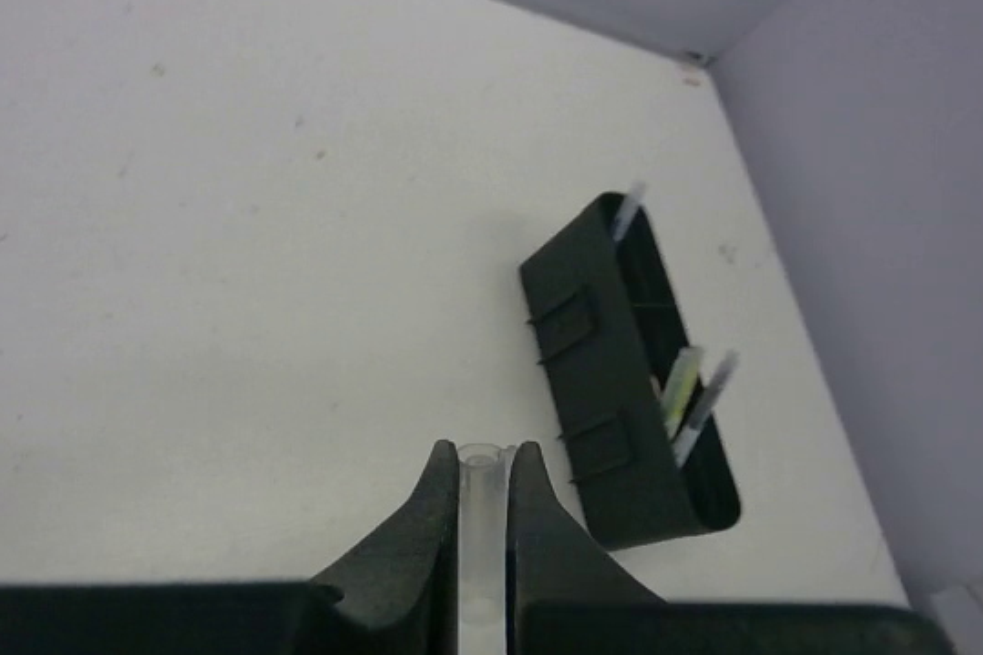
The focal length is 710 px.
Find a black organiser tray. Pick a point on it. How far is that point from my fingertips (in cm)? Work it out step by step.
Where the fingertips would meet: at (486, 493), depth ~ 14.8 cm
Black organiser tray: at (606, 314), depth ~ 48.2 cm
Ahead = object depth - fingertip depth = 48.2 - 14.8 = 33.4 cm
Right of the fingertips ~ 6.3 cm
Down from the fingertips ~ -6.6 cm
Straight-line distance = sqrt(ahead**2 + right**2 + down**2) = sqrt(33.4**2 + 6.3**2 + (-6.6)**2) = 34.6 cm
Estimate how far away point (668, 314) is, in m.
0.499
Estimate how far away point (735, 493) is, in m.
0.463
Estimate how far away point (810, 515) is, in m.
0.668
